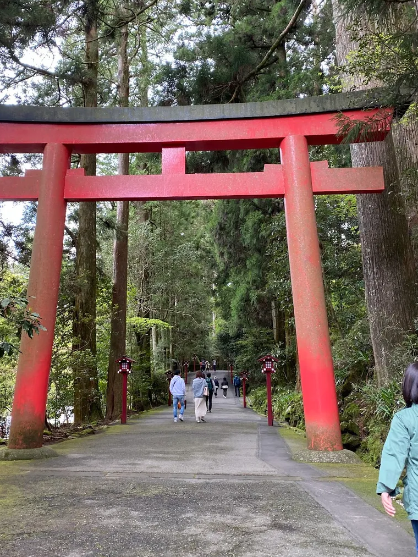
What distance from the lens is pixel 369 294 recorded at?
6.82m

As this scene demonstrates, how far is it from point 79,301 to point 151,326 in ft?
25.9

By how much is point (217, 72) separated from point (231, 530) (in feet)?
37.5

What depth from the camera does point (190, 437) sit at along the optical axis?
781 centimetres

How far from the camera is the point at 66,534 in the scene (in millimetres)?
2923

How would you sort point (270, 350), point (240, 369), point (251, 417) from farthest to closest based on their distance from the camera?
point (240, 369) > point (270, 350) > point (251, 417)

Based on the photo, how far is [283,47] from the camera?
567 inches

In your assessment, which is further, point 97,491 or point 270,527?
point 97,491

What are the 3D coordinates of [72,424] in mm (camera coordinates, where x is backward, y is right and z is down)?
(-10225, -3292, 3509)

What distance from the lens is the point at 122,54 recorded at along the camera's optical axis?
14037 millimetres

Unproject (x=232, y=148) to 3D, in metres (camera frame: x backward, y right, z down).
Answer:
(-6.98, 0.37, -2.10)

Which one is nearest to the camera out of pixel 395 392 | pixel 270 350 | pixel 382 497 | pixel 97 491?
pixel 382 497

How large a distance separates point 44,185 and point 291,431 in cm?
662

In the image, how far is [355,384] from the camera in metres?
8.10

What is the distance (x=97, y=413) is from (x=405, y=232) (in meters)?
8.23

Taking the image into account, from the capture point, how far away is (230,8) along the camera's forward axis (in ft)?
40.1

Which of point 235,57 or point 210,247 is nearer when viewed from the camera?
point 235,57

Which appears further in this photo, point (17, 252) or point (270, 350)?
point (270, 350)

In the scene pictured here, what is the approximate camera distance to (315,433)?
565cm

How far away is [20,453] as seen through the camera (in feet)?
18.4

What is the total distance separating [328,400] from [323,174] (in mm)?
3280

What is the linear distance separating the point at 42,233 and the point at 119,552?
4900 mm

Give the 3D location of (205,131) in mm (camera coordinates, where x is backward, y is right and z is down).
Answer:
(-6645, -59, -2256)
